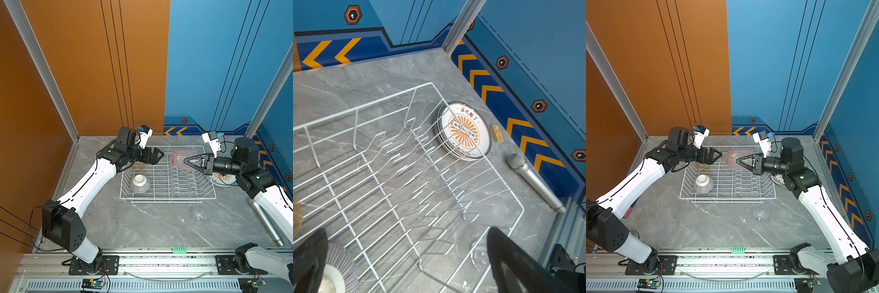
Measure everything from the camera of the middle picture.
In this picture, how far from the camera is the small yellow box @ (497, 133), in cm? About 62.7 cm
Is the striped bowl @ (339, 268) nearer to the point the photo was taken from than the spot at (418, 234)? Yes
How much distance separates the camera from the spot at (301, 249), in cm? About 6.5 cm
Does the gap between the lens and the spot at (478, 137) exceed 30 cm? Yes
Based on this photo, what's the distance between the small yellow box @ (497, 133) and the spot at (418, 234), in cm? About 42.7 cm
